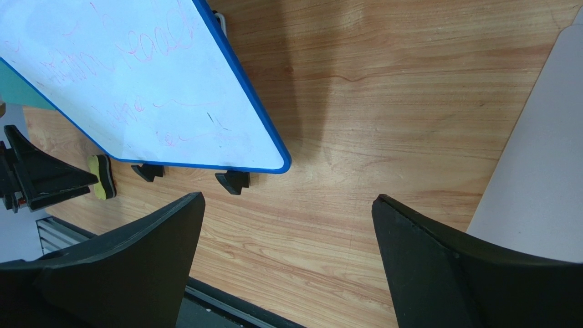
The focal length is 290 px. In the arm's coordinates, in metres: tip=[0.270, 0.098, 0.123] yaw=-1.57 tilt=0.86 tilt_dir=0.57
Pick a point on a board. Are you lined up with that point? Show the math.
Board: at (130, 63)
Where the gripper would land if lowered vertically: (360, 162)
Gap right in the picture ≈ -0.151 m
Gap up in the picture ≈ 0.081 m
Picture right, in the arm's axes = (cos(yaw), sin(yaw)) = (cos(-1.57), sin(-1.57)) = (0.001, -1.000)
Picture up, in the arm's axes = (-sin(yaw), cos(yaw)) = (1.000, 0.001)
Move = gap right × picture right + gap up × picture up = -0.151 × (0.001, -1.000) + 0.081 × (1.000, 0.001) = (0.081, 0.151) m
Target = tip + move = (0.270, 0.098) + (0.081, 0.151) = (0.351, 0.249) m
Distance to move = √(0.081² + 0.151²) = 0.171 m
Lined up (within 0.02 m)? 0.171 ≥ 0.02, so no
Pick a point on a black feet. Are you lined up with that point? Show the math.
Black feet: at (148, 171)
Where the gripper would land if lowered vertically: (360, 162)
Gap right in the picture ≈ -0.268 m
Gap up in the picture ≈ -0.032 m
Picture right, in the arm's axes = (cos(yaw), sin(yaw)) = (cos(-1.57), sin(-1.57)) = (0.001, -1.000)
Picture up, in the arm's axes = (-sin(yaw), cos(yaw)) = (1.000, 0.001)
Move = gap right × picture right + gap up × picture up = -0.268 × (0.001, -1.000) + (-0.032) × (1.000, 0.001) = (-0.032, 0.268) m
Target = tip + move = (0.270, 0.098) + (-0.032, 0.268) = (0.238, 0.366) m
Distance to move = √((-0.032)² + 0.268²) = 0.270 m
Lined up (within 0.02 m)? 0.270 ≥ 0.02, so no
